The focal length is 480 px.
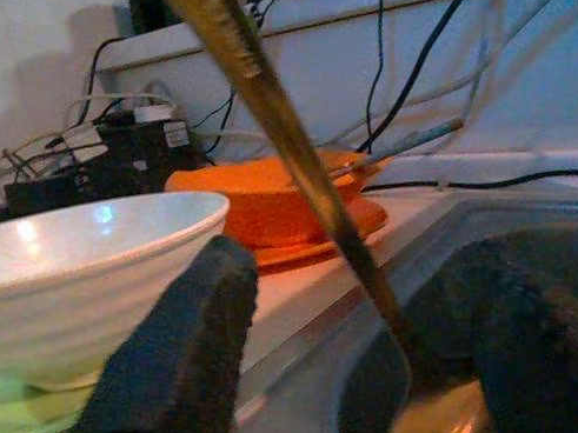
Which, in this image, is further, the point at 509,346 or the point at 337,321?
the point at 337,321

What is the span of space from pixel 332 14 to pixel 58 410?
0.475 meters

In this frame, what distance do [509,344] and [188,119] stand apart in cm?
72.6

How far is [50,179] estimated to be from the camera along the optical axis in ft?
1.711

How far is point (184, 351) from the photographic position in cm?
6.2

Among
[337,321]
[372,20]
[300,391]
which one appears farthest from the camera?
[372,20]

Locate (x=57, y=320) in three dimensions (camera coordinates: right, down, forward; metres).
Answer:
(-0.088, 0.040, 0.183)

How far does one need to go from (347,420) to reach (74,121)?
0.743 metres

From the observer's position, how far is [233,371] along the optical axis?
76 millimetres

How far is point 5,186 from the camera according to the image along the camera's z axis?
1.675 ft

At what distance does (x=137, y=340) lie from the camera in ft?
0.214

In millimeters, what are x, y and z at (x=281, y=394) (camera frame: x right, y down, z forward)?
(-3, 79, 205)

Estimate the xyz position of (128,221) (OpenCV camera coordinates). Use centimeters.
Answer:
(-9.8, 0.3, 29.5)

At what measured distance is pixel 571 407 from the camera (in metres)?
0.060

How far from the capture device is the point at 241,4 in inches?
2.88

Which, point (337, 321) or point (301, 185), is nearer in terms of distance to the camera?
point (301, 185)

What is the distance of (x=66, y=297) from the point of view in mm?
179

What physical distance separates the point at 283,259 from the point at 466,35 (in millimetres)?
297

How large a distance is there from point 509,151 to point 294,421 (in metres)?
0.401

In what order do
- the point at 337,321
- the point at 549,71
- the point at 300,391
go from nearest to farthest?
the point at 300,391
the point at 337,321
the point at 549,71

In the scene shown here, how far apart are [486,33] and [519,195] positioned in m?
0.161

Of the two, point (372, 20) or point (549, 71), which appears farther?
point (372, 20)

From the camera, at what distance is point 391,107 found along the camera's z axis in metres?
0.523
